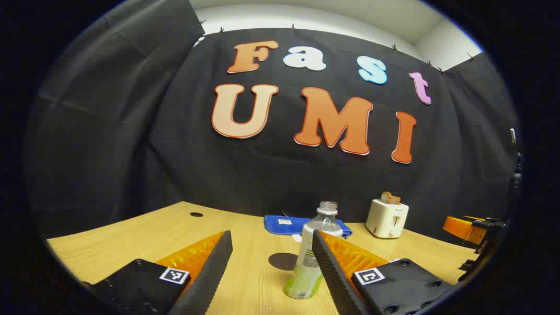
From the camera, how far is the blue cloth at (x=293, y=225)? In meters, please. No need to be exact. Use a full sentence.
In this image, the depth of the blue cloth at (x=293, y=225) is roughly 0.59 m.

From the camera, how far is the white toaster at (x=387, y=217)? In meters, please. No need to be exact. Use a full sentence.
In this image, the depth of the white toaster at (x=387, y=217) is roughly 0.49 m.

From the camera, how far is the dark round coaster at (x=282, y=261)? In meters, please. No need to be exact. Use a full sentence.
In this image, the depth of the dark round coaster at (x=282, y=261) is roughly 0.34 m.

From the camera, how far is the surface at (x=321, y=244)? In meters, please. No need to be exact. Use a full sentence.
In this image, the depth of the surface at (x=321, y=244) is roughly 0.11 m.

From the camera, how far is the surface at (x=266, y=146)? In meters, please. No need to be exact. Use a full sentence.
In this image, the depth of the surface at (x=266, y=146) is roughly 0.72 m.

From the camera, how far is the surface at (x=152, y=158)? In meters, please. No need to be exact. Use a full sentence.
In this image, the depth of the surface at (x=152, y=158) is roughly 0.68 m.

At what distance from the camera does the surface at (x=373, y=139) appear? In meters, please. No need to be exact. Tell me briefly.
The depth of the surface at (x=373, y=139) is 0.70 m.

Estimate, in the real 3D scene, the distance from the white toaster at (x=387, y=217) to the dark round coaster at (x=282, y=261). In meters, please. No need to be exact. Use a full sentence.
A string stretched from the white toaster at (x=387, y=217) to the dark round coaster at (x=282, y=261) would measure 0.43 m.

